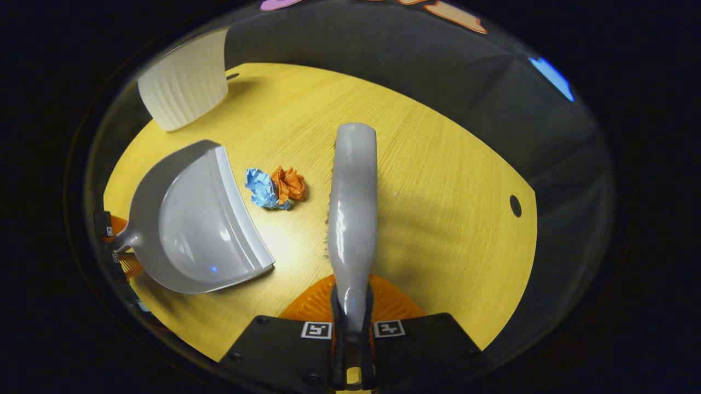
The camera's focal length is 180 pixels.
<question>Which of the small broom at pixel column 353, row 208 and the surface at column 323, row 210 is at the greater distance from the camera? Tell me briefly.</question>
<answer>Farther: the surface at column 323, row 210</answer>
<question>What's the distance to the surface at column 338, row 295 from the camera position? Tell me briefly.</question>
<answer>Roughly 95 mm from the viewpoint.</answer>
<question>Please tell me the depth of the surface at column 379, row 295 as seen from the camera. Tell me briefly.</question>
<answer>99 mm or so.</answer>
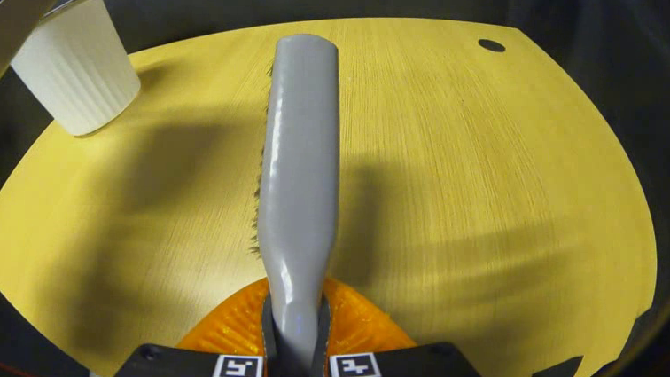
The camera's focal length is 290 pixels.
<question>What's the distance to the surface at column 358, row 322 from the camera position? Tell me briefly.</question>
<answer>Roughly 100 mm from the viewpoint.</answer>
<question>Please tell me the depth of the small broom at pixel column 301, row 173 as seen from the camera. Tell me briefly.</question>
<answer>107 mm or so.</answer>
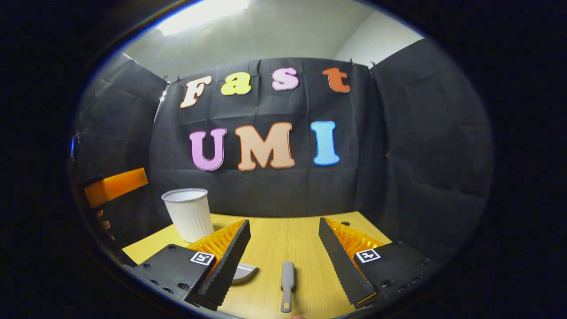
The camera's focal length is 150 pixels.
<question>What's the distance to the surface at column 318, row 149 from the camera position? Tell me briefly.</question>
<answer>Roughly 635 mm from the viewpoint.</answer>
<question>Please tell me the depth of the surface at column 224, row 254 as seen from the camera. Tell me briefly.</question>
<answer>74 mm or so.</answer>
